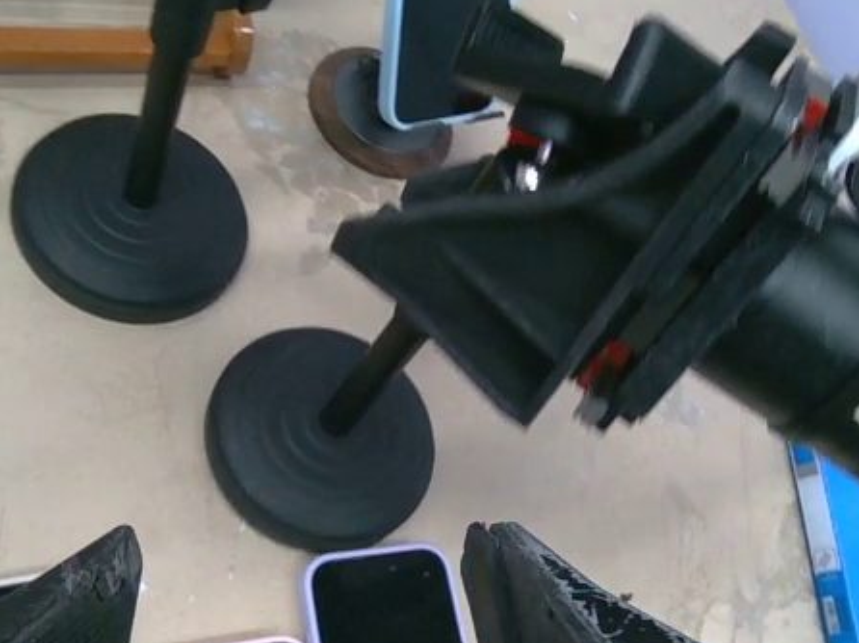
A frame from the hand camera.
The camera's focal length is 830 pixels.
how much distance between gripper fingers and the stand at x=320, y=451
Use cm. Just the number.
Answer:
23.7
